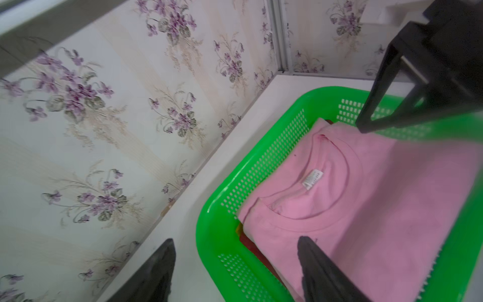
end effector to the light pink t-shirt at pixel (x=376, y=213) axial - 4 inches
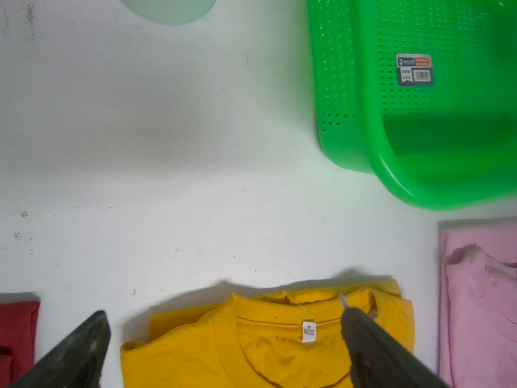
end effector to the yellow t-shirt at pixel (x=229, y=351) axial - 2 inches
